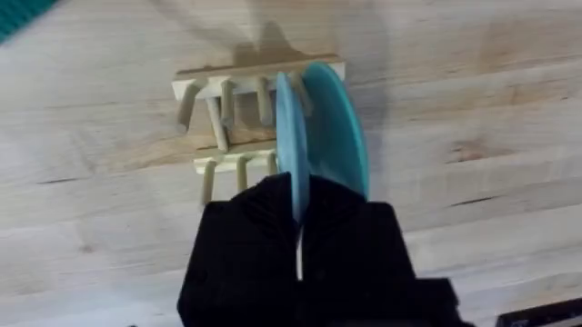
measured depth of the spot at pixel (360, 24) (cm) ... 24
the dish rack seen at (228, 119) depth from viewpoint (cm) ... 23
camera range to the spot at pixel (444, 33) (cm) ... 26
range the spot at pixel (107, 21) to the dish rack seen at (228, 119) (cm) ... 10
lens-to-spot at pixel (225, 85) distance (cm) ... 24
